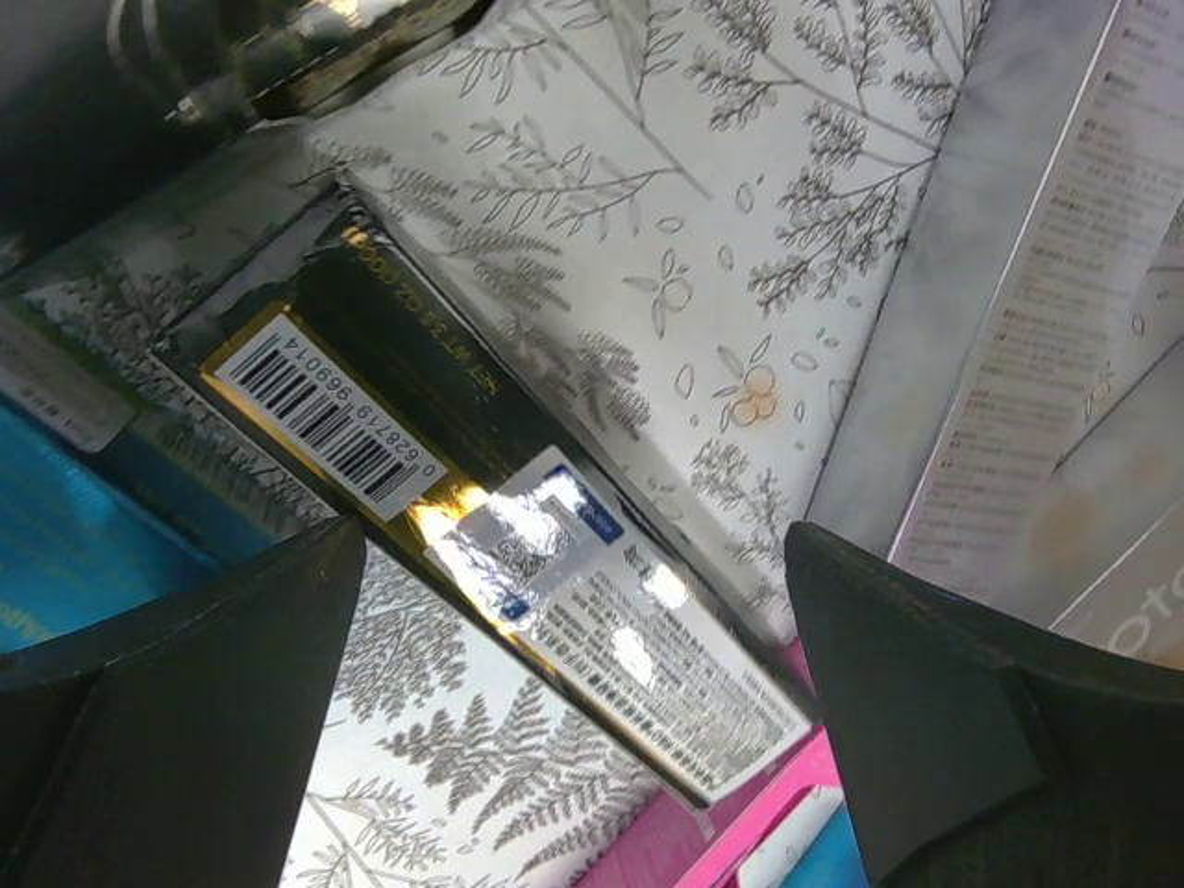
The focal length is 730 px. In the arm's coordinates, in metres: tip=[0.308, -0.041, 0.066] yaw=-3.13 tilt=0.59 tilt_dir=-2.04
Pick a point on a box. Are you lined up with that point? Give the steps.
Box: at (1055, 195)
Spot straight below the gripper: (557, 518)
Gap right in the image ≈ 0.117 m
Gap up in the image ≈ 0.067 m
Image right, in the arm's axes = (cos(yaw), sin(yaw)) = (cos(-3.13), sin(-3.13)) = (-1.000, -0.012)
Image up, in the arm's axes = (-sin(yaw), cos(yaw)) = (0.012, -1.000)
Move = gap right · image right + gap up · image up = 0.117 · (-1.000, -0.012) + 0.067 · (0.012, -1.000) = (-0.116, -0.068) m
Target = tip + move = (0.308, -0.041) + (-0.116, -0.068) = (0.192, -0.109) m
Distance to move = √((-0.116)² + (-0.068)²) = 0.134 m
Lined up (within 0.02 m)? 0.134 ≥ 0.02, so no
